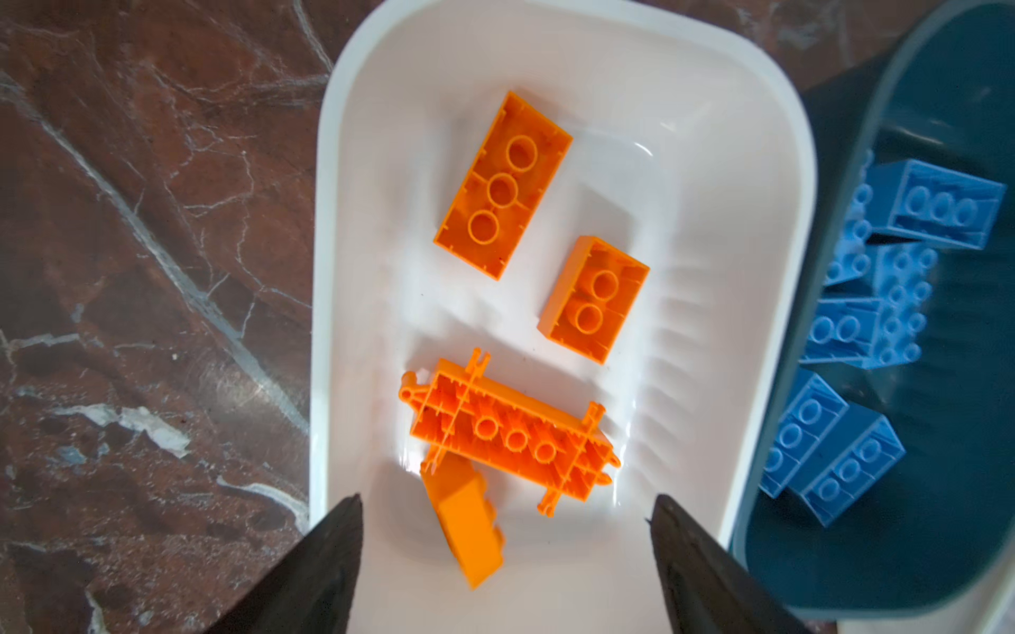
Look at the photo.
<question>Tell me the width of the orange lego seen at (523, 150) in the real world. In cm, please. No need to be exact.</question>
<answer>3 centimetres</answer>
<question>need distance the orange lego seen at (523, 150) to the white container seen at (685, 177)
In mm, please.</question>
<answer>80 millimetres</answer>
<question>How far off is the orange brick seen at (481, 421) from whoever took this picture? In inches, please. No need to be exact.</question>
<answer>7 inches</answer>
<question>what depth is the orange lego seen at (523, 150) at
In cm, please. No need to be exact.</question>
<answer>15 centimetres</answer>
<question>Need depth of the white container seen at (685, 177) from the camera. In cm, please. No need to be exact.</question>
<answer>17 centimetres</answer>
